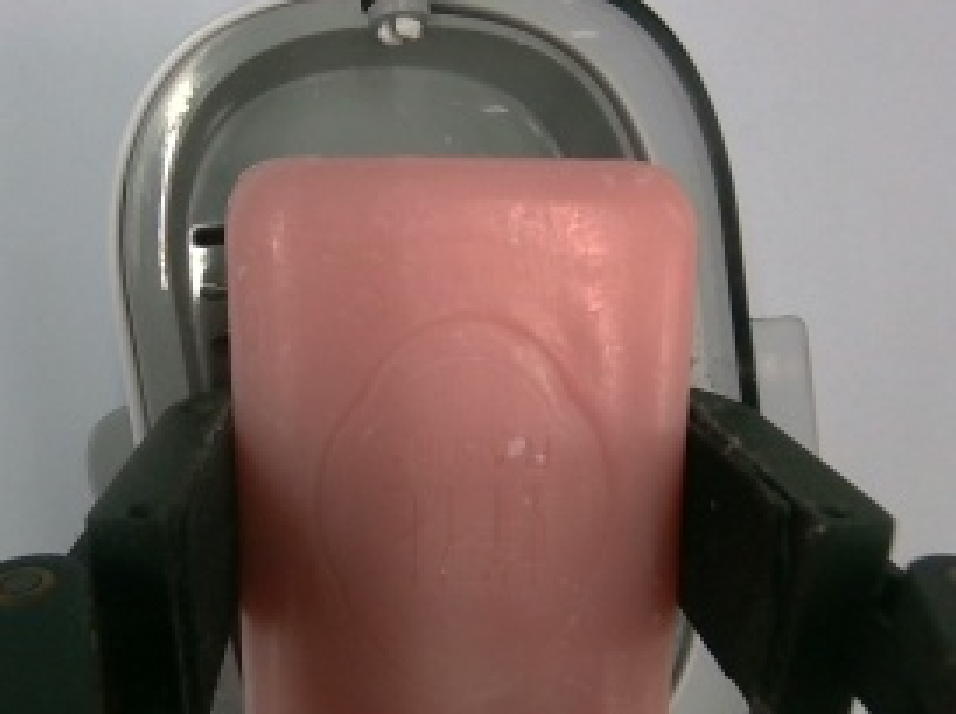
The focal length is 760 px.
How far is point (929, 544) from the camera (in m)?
0.170
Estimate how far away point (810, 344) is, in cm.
16.5
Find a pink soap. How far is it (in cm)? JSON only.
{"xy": [460, 288], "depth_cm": 7.3}
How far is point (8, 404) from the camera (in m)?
0.152
